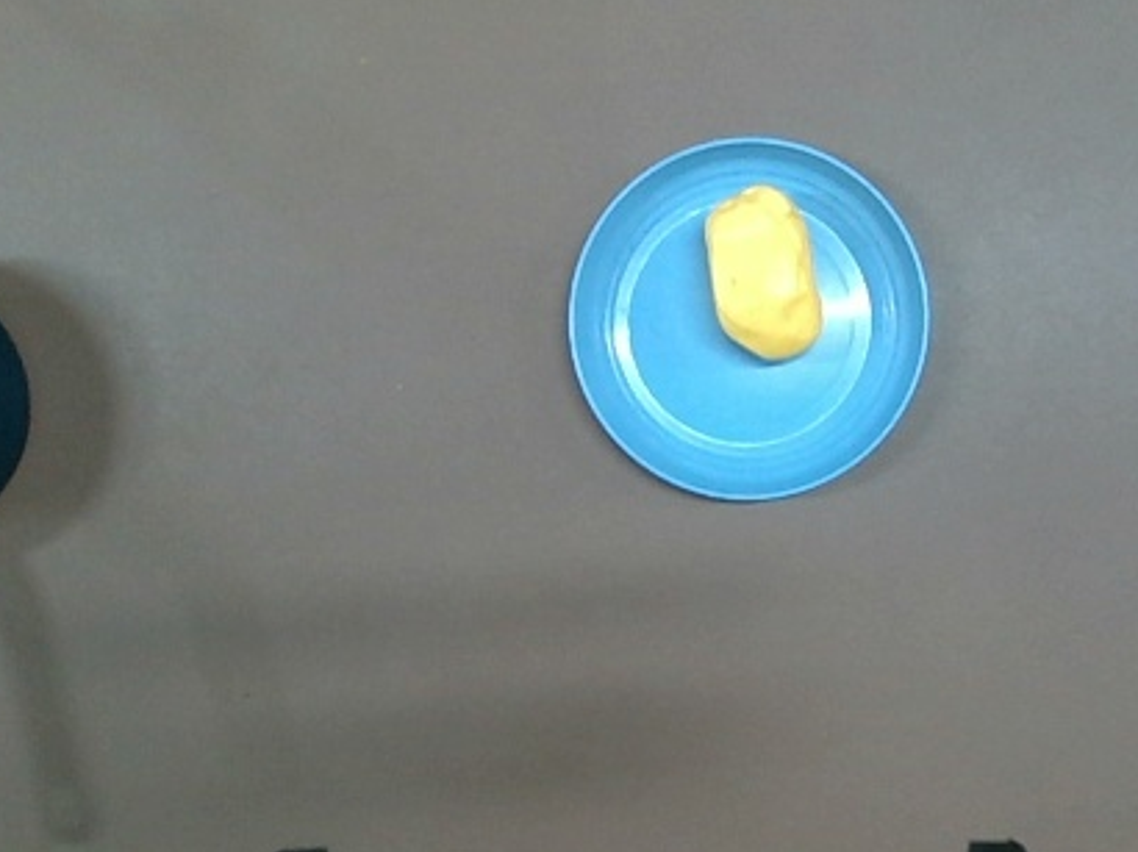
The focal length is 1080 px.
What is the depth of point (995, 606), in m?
0.62
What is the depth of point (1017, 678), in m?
0.62
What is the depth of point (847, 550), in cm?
61.9
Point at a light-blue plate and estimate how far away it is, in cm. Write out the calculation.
Location: (725, 423)
Edges: (621, 446), (876, 191)
Apparent size = √((876 − 621)² + (446 − 191)²) = 361 px
Physical size ≈ 20.0 cm
Depth = focal length × physical size ÷ apparent size = 1080 × 20.0 ÷ 361 = 59.8 cm
